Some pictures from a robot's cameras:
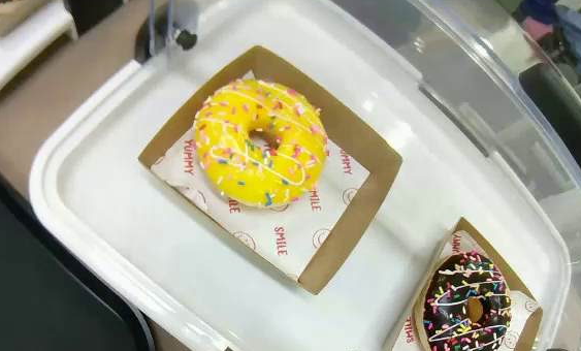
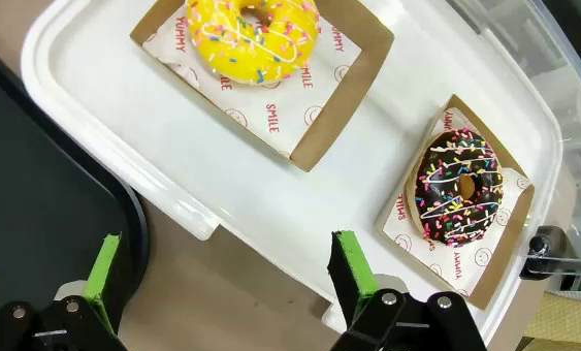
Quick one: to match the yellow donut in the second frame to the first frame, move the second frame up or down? down
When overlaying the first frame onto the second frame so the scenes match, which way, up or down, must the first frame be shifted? up
